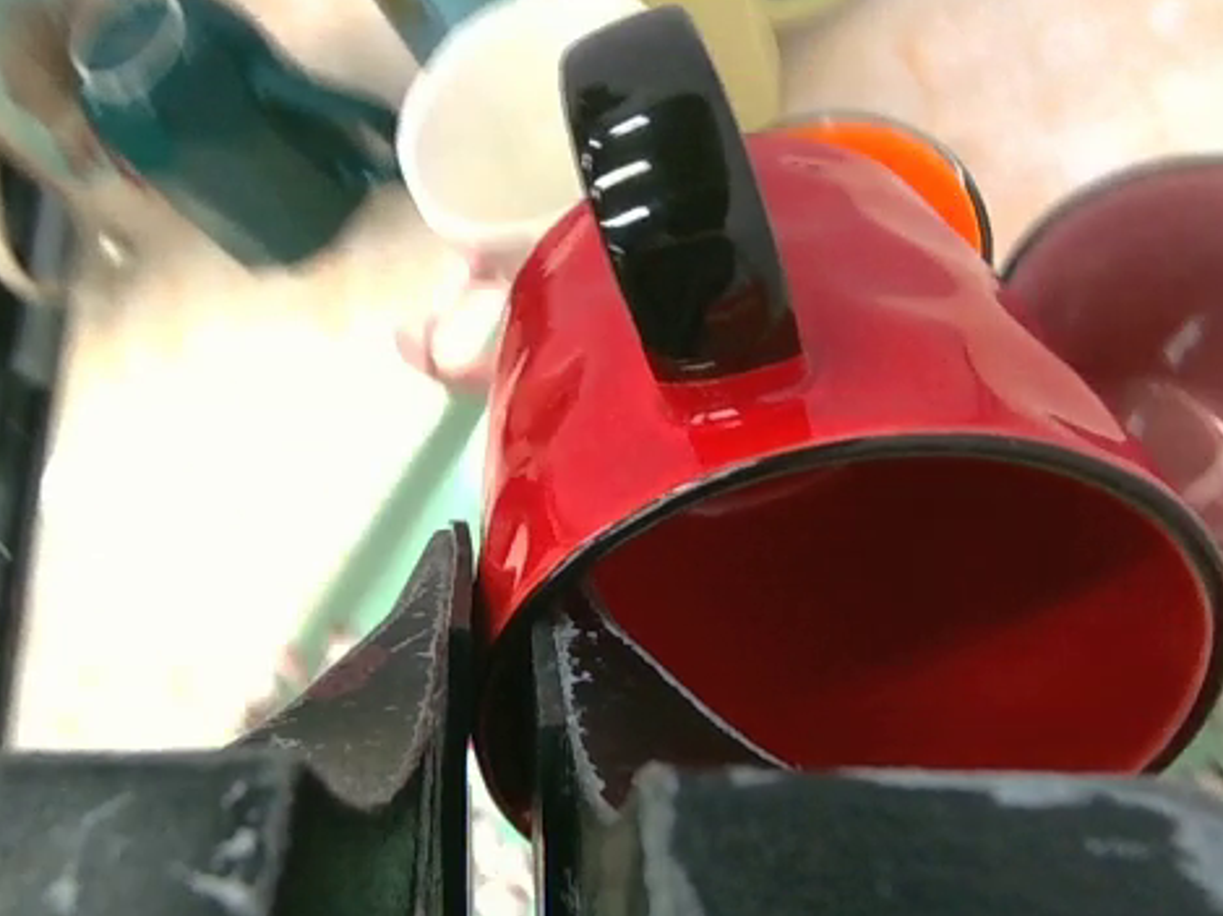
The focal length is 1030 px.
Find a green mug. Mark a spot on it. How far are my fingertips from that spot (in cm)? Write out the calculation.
Where the fingertips would meet: at (511, 562), depth ≈ 14.9 cm
Green mug: at (262, 152), depth ≈ 39.8 cm
Forward = object depth - fingertip depth = 39.8 - 14.9 = 24.9 cm
Right of the fingertips ≈ -10.4 cm
Down from the fingertips ≈ -12.6 cm
Total distance = √(forward² + right² + down²) = √(24.9² + (-10.4)² + (-12.6)²) = 29.8 cm
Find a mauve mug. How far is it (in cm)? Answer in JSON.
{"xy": [1200, 285], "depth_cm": 21.9}
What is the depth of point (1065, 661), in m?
0.138
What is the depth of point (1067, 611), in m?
0.138
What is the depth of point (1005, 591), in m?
0.147
